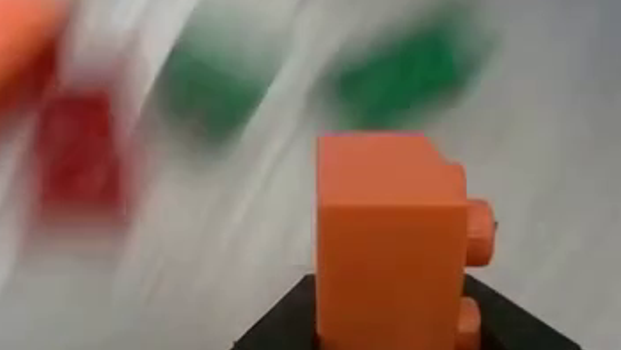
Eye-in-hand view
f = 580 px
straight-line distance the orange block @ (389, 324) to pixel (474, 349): 1.4 cm.
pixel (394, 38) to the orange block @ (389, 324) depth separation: 17.1 cm.
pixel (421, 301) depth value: 7.5 cm.
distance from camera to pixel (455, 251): 7.4 cm.
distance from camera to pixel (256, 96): 21.8 cm.
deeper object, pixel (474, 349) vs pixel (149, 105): Pixel (149, 105).
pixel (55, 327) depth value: 17.6 cm.
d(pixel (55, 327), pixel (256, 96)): 10.5 cm.
